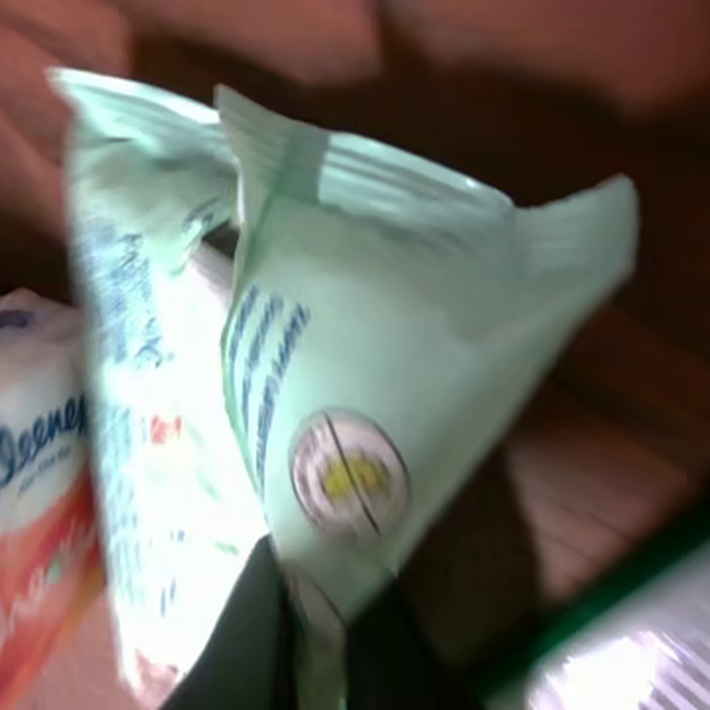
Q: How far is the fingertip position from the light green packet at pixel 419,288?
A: around 47 millimeters
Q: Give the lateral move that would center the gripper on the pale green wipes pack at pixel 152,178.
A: left 23 millimeters
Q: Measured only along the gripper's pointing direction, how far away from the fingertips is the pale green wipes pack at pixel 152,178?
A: around 27 millimeters
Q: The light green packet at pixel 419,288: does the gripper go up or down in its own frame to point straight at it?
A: up
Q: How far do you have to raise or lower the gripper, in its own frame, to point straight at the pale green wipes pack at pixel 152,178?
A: up 55 millimeters
